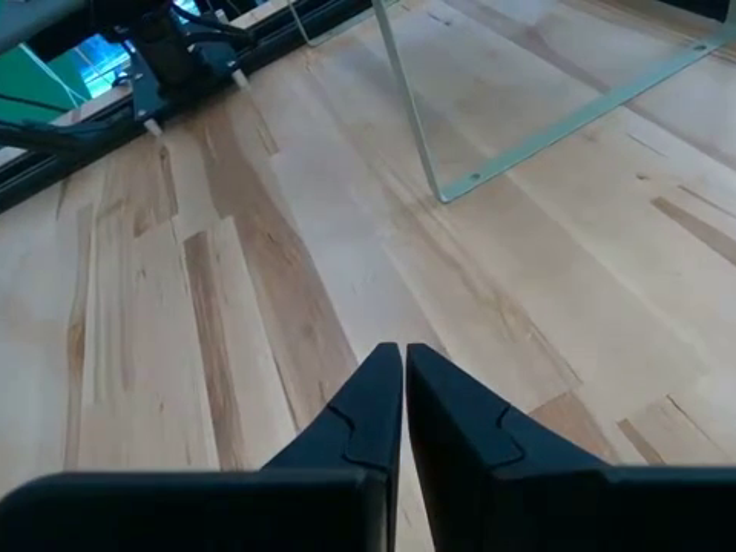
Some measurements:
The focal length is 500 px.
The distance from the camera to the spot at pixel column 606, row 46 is 361 mm.
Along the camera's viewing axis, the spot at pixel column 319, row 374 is 269 mm out.
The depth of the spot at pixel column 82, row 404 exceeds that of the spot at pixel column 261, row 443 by 60 mm.
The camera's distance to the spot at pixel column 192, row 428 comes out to 275 mm.
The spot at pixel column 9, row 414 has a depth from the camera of 331 mm.
